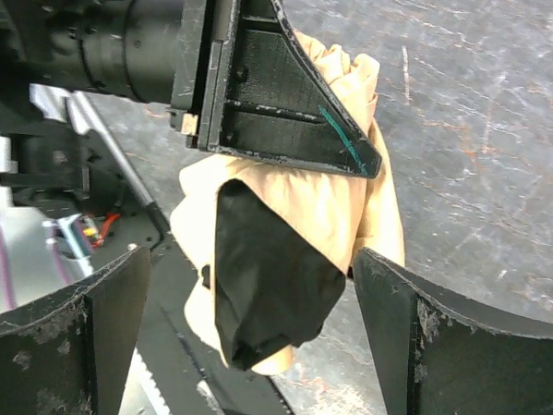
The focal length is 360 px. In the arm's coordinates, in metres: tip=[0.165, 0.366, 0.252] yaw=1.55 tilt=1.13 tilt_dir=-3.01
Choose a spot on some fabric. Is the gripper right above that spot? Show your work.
Fabric: pixel (270, 235)
Spot straight below the gripper: (267, 261)
Error right in the picture ≈ 0.003 m
Error up in the picture ≈ 0.013 m
Picture right, in the arm's axes = (cos(yaw), sin(yaw)) = (cos(1.55), sin(1.55)) = (0.021, 1.000)
Picture up, in the arm's axes = (-sin(yaw), cos(yaw)) = (-1.000, 0.021)
Move = error right × picture right + error up × picture up = 0.003 × (0.021, 1.000) + 0.013 × (-1.000, 0.021) = (-0.013, 0.003) m
New position = tip + move = (0.165, 0.366) + (-0.013, 0.003) = (0.152, 0.369) m
Distance to move = √((-0.013)² + 0.003²) = 0.013 m
Lined up (within 0.02 m)? 0.013 < 0.02, so yes
